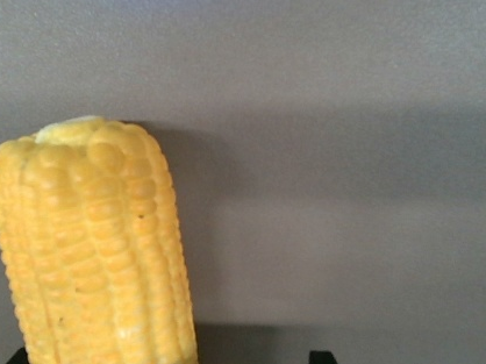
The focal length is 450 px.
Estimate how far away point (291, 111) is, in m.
0.14
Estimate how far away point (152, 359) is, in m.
0.12
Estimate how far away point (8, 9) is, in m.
0.14
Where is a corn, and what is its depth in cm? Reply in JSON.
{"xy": [97, 278], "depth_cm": 11.1}
